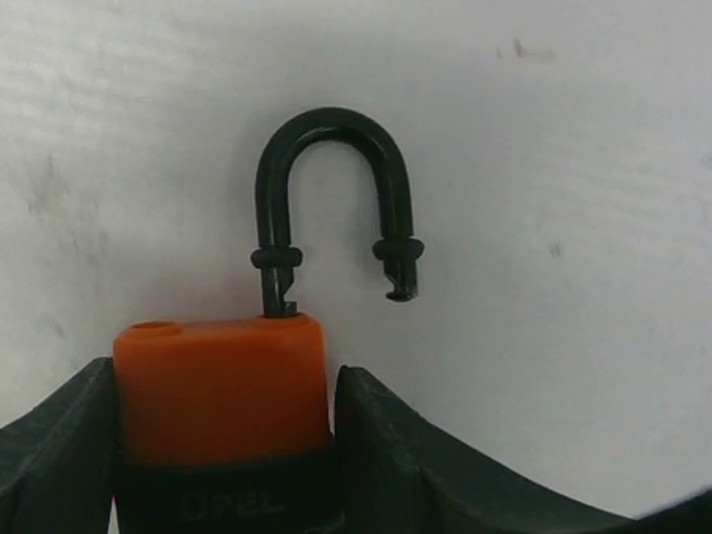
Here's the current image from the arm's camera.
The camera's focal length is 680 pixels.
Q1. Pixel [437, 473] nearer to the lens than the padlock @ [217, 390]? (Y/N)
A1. Y

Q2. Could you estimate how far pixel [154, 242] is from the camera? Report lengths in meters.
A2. 0.141

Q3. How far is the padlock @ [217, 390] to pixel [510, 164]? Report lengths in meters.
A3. 0.078

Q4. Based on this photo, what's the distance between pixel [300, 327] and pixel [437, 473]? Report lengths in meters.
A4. 0.052

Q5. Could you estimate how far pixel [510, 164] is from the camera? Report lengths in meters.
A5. 0.152

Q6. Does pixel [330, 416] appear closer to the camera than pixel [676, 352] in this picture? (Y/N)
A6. Y

